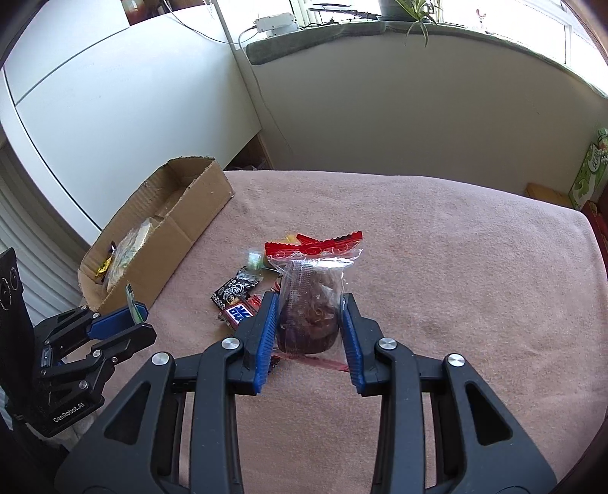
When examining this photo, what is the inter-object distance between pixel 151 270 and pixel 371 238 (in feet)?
0.808

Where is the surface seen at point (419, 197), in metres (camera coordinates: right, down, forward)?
(0.129, -0.048, 0.240)

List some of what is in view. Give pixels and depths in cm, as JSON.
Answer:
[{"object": "green packet", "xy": [134, 306], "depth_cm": 13.0}]

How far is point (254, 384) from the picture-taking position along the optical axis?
2.51 inches

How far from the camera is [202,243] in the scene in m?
0.283

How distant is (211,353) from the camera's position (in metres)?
0.069

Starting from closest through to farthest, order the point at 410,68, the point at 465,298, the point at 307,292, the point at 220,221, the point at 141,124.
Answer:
the point at 307,292 < the point at 465,298 < the point at 220,221 < the point at 141,124 < the point at 410,68

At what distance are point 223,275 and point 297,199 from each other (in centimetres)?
12.7

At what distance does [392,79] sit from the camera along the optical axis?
1.559ft

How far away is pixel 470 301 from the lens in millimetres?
159

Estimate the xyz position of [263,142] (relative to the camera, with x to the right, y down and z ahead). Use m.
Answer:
(-0.157, -0.367, 0.823)

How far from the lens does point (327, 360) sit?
0.107 m

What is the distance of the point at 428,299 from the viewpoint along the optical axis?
0.173 metres

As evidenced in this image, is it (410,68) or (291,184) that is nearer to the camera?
(291,184)

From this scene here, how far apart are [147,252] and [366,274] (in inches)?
9.08

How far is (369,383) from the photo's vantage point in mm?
63

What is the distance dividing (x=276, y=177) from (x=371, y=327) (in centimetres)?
27.8

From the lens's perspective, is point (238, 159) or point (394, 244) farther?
point (238, 159)
